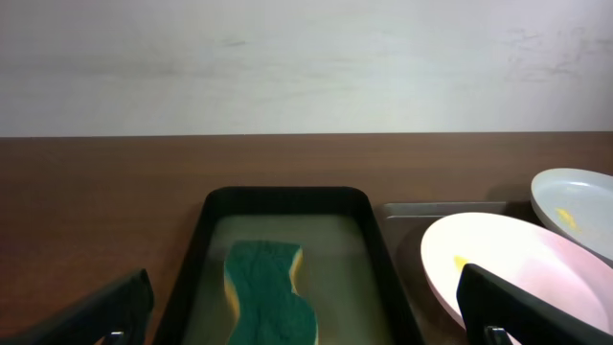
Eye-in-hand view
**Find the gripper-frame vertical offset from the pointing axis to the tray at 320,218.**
down 5.9 in

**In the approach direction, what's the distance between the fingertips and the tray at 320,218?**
around 9.9 in

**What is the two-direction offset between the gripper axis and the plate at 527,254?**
right 9.7 in, down 6.3 in

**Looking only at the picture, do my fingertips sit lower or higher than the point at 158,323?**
higher

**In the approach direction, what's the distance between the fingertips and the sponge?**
around 3.8 in

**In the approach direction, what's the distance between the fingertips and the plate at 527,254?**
around 7.8 in

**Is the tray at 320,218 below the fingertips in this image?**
no

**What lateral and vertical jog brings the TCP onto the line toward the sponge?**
left 1.0 in, down 5.2 in

